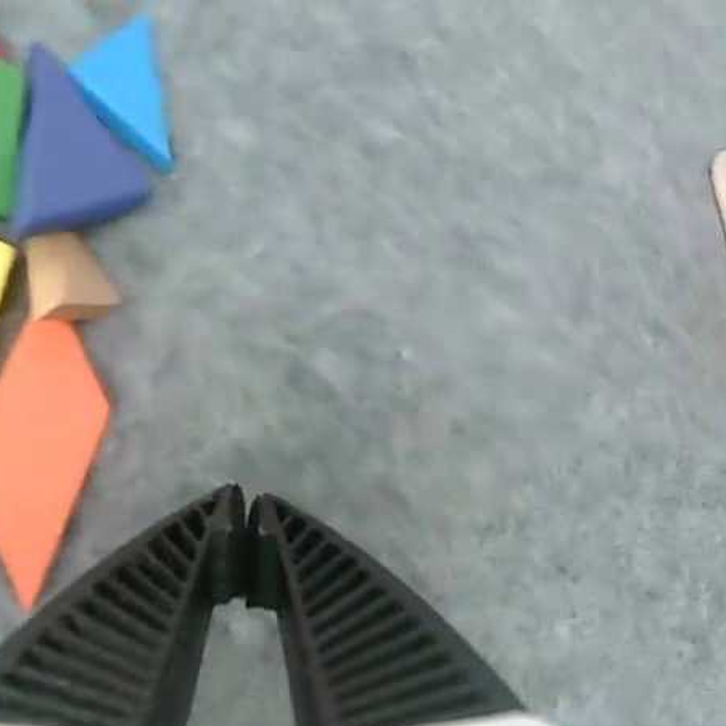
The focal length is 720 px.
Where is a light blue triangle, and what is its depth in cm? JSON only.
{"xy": [129, 90], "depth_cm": 19.7}
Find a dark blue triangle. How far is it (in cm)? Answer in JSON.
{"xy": [74, 161], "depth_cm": 18.3}
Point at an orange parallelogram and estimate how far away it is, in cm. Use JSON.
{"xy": [33, 443], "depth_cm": 16.4}
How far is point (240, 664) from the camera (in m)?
0.183
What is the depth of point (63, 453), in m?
0.166
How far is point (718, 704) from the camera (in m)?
0.262
